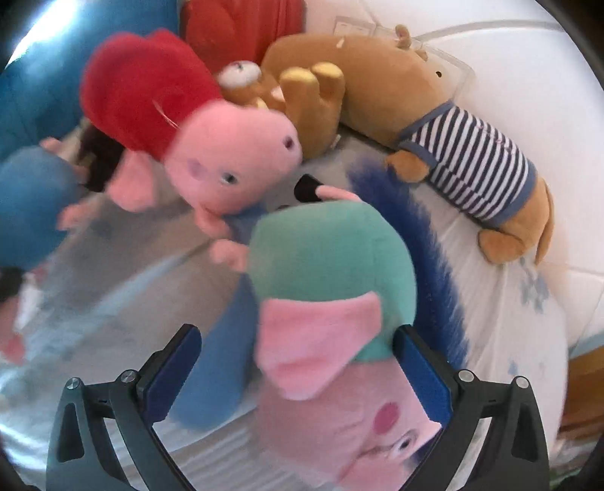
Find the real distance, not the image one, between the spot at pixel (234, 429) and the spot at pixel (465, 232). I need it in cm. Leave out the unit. 31.2
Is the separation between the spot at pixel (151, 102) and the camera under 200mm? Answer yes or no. yes
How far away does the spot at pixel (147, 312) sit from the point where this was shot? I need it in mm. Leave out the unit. 152
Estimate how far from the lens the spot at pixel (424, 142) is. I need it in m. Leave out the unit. 0.202
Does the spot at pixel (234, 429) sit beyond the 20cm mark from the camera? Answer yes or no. no
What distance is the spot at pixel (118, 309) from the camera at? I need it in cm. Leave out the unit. 14.8
